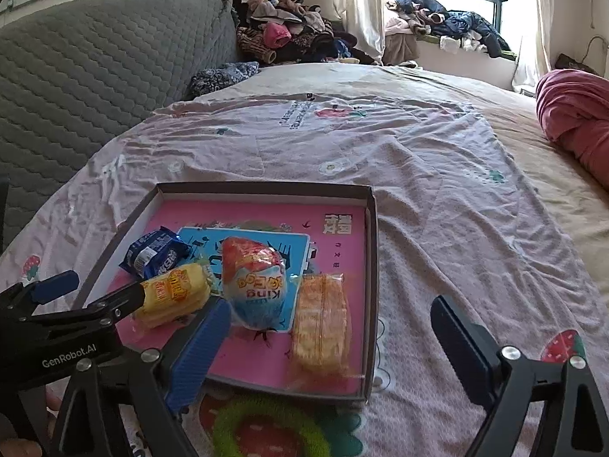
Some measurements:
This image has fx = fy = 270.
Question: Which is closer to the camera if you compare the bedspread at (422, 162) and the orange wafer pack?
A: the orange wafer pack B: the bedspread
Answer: A: the orange wafer pack

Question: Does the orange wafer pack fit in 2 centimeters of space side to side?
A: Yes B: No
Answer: B: No

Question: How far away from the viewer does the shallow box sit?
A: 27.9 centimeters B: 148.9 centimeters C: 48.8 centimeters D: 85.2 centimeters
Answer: A: 27.9 centimeters

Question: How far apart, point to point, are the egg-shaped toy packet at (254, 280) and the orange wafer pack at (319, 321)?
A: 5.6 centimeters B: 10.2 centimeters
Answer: A: 5.6 centimeters

